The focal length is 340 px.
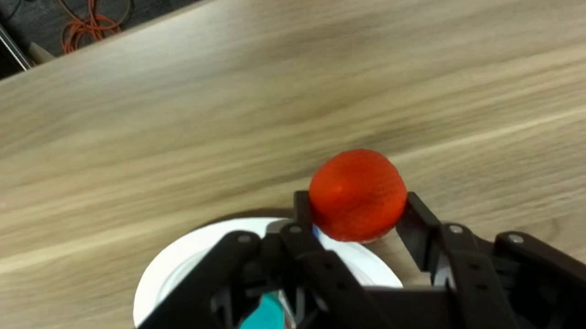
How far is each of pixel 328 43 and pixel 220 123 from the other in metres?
0.083

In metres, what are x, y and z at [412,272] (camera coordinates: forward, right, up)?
(0.263, 0.092, -0.083)

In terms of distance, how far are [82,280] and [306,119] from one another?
231 millimetres

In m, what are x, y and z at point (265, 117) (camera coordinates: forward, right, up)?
(0.213, -0.019, 0.031)

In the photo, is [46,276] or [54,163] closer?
[54,163]

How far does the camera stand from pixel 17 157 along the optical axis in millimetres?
230

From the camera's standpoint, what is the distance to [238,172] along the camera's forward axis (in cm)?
23.0

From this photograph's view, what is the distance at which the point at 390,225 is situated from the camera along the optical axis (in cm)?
15.3

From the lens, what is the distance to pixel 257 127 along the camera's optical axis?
0.216 metres

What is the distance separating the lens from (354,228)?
0.484ft

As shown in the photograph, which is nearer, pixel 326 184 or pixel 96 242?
pixel 326 184

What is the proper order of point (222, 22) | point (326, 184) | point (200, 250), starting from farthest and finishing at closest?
point (200, 250) → point (222, 22) → point (326, 184)

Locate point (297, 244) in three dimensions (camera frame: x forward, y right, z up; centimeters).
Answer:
(11.5, 0.1, -2.7)

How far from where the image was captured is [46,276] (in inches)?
10.91

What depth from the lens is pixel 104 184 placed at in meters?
0.237

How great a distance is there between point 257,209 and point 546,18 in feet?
0.680

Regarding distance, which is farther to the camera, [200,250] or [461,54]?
[200,250]

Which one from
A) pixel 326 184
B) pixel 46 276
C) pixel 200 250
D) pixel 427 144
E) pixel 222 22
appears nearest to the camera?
pixel 326 184

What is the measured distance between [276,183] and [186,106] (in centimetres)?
7.7

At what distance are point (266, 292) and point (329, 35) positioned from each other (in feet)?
0.467

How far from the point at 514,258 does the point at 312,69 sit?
5.47 inches

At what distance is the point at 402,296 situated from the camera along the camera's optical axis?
0.093 meters

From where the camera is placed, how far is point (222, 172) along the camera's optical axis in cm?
23.0
